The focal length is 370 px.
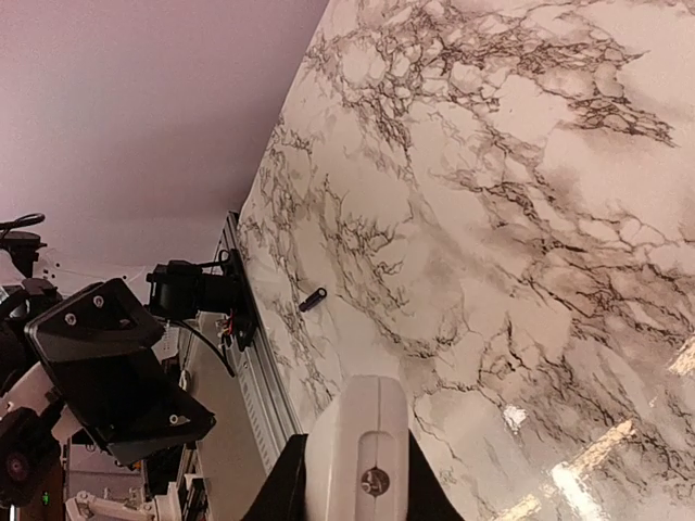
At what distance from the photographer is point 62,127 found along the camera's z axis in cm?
51.2

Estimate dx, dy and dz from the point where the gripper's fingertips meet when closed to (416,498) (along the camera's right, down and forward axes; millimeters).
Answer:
(13, -2, -30)

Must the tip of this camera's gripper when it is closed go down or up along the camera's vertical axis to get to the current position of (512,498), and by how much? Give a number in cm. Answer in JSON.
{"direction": "down", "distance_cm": 8.7}

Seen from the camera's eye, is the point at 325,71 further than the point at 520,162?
Yes

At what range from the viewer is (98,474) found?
2600 millimetres

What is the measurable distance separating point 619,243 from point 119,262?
84.4cm

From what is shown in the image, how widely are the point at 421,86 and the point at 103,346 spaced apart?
29.9 centimetres

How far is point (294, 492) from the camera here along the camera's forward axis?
69 mm

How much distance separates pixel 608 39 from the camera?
15.2 centimetres

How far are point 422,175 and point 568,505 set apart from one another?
24.4cm

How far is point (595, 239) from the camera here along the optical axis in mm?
160

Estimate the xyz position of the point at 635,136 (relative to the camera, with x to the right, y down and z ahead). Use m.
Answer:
(0.151, -0.062, 0.142)

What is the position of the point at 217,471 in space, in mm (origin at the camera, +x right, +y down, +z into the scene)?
(-235, 415, 620)

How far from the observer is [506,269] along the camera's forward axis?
20.6cm

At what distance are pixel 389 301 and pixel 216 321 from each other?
1.615ft

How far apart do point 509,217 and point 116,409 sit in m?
0.267

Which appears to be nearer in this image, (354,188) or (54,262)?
(354,188)

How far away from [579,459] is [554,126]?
184 millimetres

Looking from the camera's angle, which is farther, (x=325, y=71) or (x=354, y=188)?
(x=325, y=71)

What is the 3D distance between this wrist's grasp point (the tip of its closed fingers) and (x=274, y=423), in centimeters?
37.8

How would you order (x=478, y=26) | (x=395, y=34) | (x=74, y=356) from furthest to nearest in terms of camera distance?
(x=395, y=34)
(x=478, y=26)
(x=74, y=356)

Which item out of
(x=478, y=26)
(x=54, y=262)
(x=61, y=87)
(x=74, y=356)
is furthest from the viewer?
(x=61, y=87)

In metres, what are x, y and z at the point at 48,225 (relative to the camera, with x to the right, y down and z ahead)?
(-0.593, -0.067, 0.603)

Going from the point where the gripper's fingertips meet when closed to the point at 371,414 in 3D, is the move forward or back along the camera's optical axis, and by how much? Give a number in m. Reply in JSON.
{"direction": "back", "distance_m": 0.025}

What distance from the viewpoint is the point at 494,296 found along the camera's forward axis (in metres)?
0.211

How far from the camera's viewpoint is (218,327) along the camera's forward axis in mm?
672

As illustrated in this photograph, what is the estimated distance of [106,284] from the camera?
190 millimetres
